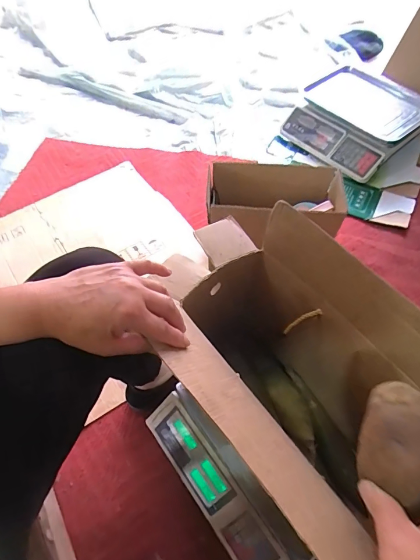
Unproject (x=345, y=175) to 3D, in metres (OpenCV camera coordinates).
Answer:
(0.404, -0.308, 1.111)

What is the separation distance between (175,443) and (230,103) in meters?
1.140

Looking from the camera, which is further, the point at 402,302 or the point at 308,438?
the point at 308,438

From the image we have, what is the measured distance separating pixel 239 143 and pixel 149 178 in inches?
12.79

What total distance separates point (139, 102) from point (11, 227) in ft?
2.150

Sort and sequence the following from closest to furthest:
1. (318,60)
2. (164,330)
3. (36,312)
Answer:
(36,312), (164,330), (318,60)

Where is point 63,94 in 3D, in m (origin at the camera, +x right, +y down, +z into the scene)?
(-0.569, -0.712, 1.410)

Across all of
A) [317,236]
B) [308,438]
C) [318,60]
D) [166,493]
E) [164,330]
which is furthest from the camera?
[318,60]

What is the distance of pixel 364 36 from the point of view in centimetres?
154.3

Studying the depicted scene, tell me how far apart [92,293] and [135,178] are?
2.861ft

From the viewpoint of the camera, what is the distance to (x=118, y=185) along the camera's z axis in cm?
109.7

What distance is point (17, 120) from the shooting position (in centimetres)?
129.2

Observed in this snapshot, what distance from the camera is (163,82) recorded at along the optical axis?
4.484 feet

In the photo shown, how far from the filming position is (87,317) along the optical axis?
303 millimetres

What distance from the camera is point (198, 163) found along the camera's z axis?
112.2 centimetres

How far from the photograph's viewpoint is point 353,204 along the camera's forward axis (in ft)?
3.446

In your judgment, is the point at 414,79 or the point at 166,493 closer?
the point at 166,493

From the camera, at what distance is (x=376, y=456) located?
0.877 feet

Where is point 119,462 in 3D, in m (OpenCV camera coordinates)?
(-0.174, 0.351, 0.673)

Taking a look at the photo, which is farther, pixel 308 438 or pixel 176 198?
pixel 176 198

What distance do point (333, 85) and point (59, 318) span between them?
1236 millimetres

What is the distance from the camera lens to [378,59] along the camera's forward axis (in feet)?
5.040

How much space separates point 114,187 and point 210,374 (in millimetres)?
879
